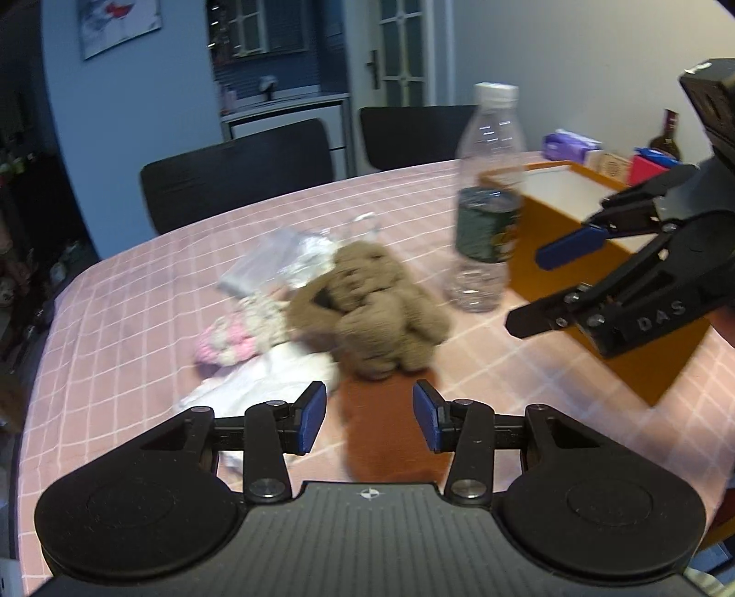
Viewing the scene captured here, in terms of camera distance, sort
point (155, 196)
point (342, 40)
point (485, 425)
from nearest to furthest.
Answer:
point (485, 425) → point (155, 196) → point (342, 40)

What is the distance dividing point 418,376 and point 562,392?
136mm

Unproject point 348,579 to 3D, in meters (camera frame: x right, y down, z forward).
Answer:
(-0.003, 0.041, 0.039)

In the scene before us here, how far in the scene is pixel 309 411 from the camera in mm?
115

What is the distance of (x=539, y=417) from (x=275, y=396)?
206mm

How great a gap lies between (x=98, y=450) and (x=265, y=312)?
0.23 m

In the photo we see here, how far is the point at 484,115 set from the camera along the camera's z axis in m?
0.25

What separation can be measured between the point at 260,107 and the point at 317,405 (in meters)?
2.18

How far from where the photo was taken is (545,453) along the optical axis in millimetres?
68

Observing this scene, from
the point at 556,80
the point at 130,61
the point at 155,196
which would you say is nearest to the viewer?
the point at 155,196

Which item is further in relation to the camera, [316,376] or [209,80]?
[209,80]

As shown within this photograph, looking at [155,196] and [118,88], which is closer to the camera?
[155,196]

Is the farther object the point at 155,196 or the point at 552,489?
the point at 155,196

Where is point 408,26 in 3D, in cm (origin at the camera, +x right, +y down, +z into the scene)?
(19.3, -138.1, 126.9)

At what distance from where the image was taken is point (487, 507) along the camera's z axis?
56 mm

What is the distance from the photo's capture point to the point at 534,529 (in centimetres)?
4.5

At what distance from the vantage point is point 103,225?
151.2 centimetres

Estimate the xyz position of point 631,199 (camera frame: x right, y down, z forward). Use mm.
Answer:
(170, -70, 167)

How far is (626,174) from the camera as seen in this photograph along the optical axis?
647mm

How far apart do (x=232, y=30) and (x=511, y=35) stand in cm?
192.2

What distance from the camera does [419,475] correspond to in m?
0.20

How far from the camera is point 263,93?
78.14 inches

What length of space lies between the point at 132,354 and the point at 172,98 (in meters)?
1.69
